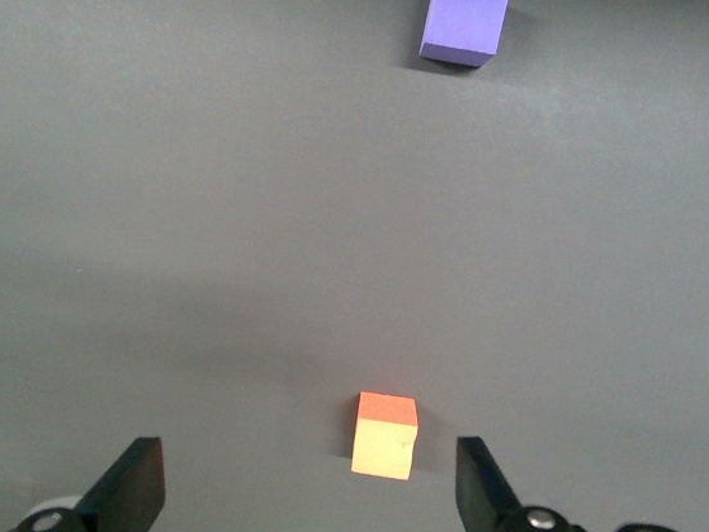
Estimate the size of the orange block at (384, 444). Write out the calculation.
Real size ≈ 8.2 cm
Endpoints: (380, 475), (391, 396)
Apparent size = √((391 − 380)² + (475 − 396)²) = 80 px
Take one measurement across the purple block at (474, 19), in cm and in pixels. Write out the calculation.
Real size ≈ 6.2 cm
Endpoints: (429, 10), (501, 25)
Apparent size = √((501 − 429)² + (25 − 10)²) = 74 px
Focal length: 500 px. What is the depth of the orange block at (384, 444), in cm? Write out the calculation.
Depth = focal length × real size ÷ apparent size = 500 × 8.2 ÷ 80 = 51.2 cm
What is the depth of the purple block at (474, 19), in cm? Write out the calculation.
Depth = focal length × real size ÷ apparent size = 500 × 6.2 ÷ 74 = 41.9 cm
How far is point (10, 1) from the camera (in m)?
0.50
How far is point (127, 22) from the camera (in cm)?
49.5
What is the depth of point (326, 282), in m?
0.53
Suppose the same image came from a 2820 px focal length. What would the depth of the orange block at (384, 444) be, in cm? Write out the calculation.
Depth = focal length × real size ÷ apparent size = 2820 × 8.2 ÷ 80 = 289.0 cm
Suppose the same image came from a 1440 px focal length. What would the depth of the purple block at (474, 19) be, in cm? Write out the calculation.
Depth = focal length × real size ÷ apparent size = 1440 × 6.2 ÷ 74 = 120.6 cm
